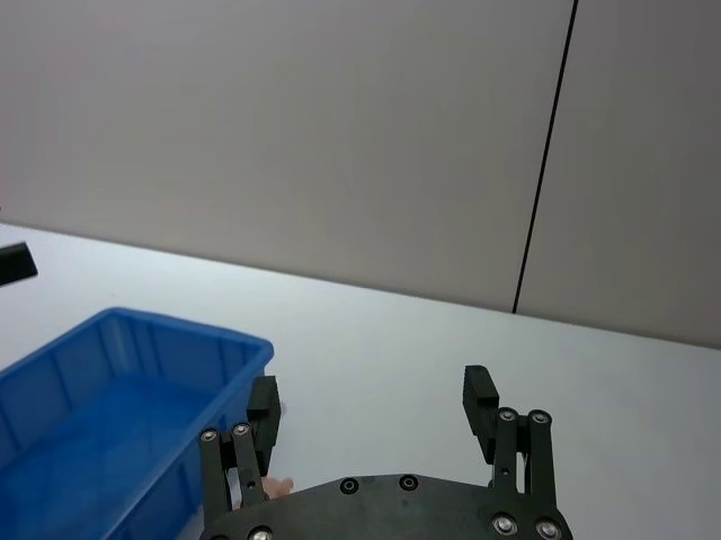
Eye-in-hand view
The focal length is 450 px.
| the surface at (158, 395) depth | 0.411 m |
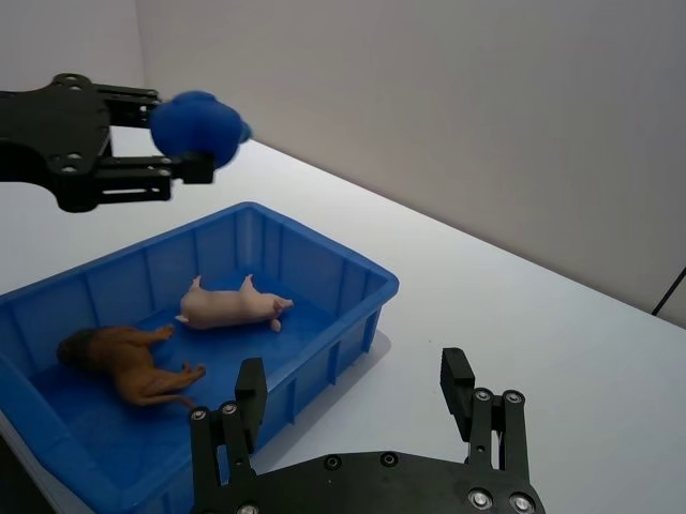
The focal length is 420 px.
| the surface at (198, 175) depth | 0.231 m |
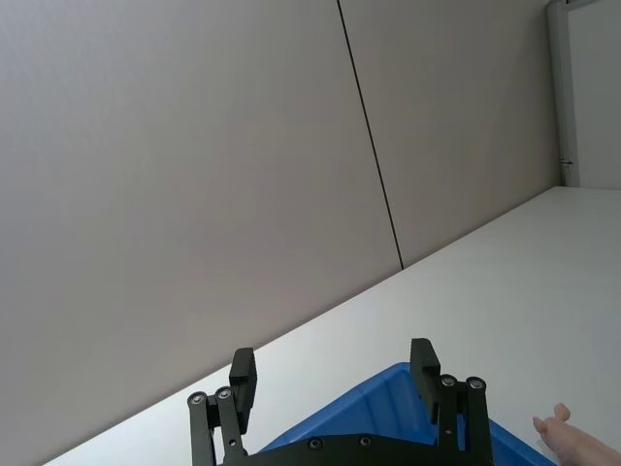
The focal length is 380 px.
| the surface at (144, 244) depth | 0.481 m |
